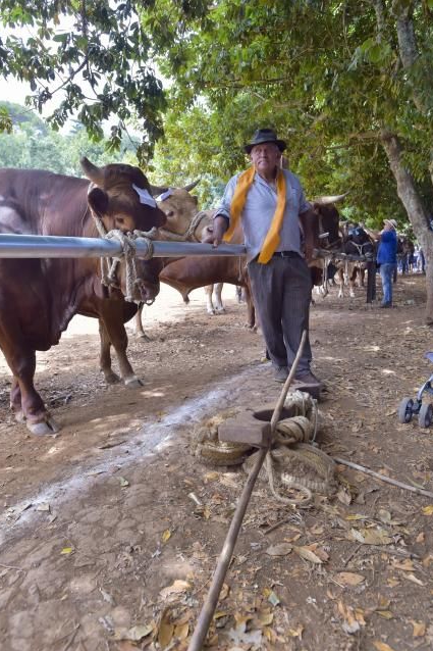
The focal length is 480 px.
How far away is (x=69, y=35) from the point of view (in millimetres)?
5614

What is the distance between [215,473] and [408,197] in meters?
7.92

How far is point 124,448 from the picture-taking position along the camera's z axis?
3.25m

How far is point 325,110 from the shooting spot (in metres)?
7.89

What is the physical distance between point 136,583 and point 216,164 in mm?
12698

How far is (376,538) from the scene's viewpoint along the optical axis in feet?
7.49

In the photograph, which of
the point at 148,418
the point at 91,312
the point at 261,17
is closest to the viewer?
the point at 148,418

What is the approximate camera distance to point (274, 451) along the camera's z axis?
272 centimetres

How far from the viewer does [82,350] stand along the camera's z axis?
307 inches

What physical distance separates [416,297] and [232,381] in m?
11.0

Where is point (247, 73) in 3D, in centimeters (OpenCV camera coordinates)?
(48, -400, 770)

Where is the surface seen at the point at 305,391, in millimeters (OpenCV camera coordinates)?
(706, 524, 3870)

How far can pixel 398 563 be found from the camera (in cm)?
213

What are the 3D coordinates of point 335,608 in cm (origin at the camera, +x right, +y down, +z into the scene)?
(46, 109, 187)

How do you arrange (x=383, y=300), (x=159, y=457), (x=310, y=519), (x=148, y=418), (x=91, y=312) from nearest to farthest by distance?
(x=310, y=519), (x=159, y=457), (x=148, y=418), (x=91, y=312), (x=383, y=300)

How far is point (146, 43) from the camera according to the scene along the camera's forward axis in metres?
5.85

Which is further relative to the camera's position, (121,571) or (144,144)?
(144,144)

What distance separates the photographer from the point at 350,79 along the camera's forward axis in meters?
6.42

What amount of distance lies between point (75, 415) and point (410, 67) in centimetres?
521

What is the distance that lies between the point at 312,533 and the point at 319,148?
9.65 m

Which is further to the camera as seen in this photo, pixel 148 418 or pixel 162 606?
pixel 148 418

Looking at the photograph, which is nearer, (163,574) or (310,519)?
(163,574)

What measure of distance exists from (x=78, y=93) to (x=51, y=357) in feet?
12.1
